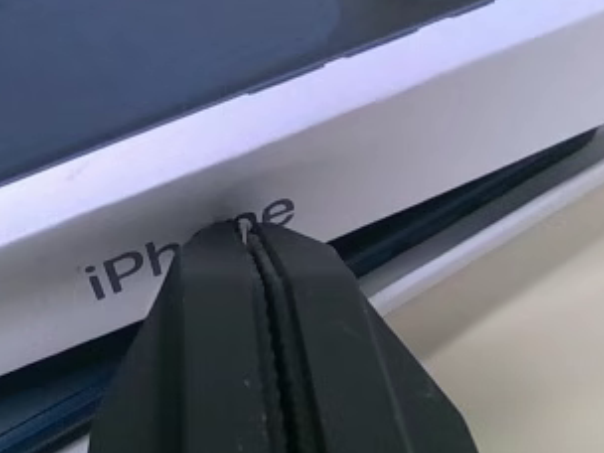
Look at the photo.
Give me the range from the camera to pixel column 215, row 350.
=> About 67 millimetres
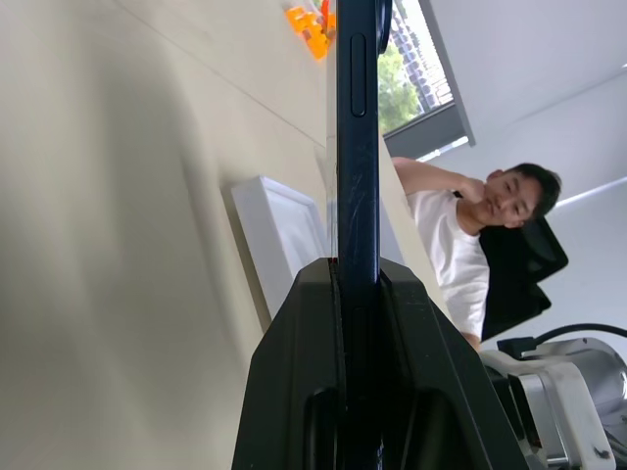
Give me the range from the camera to the person at pixel column 470, row 225.
=> About 1073 millimetres
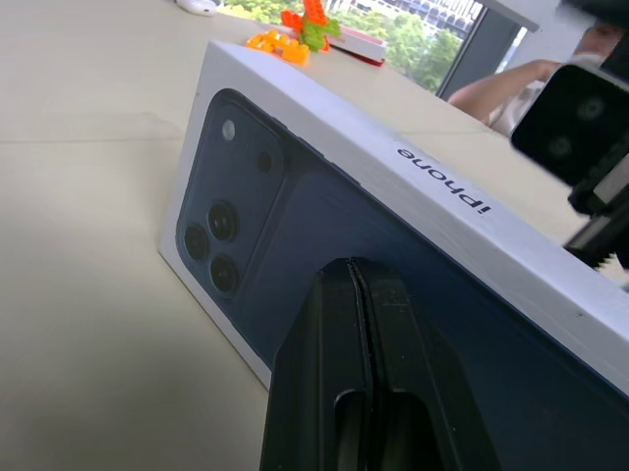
Give me the range from the camera to pixel column 232, row 191.
=> About 127 millimetres
